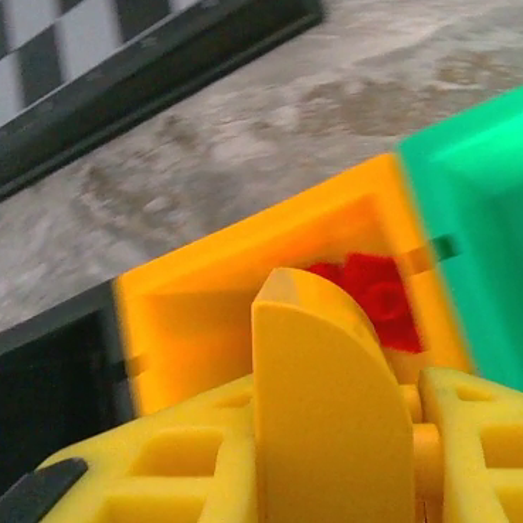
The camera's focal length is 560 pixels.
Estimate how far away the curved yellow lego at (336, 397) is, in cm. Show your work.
Physical span ≈ 1.8 cm
Endpoints: (253, 400), (403, 396)
Span in the image = √((403 - 253)² + (400 - 396)²) = 150 px
Depth = focal length · physical span / span in the image = 560 · 1.8 / 150 = 6.7 cm
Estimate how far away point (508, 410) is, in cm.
7.5
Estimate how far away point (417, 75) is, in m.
0.252
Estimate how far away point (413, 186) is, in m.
0.164
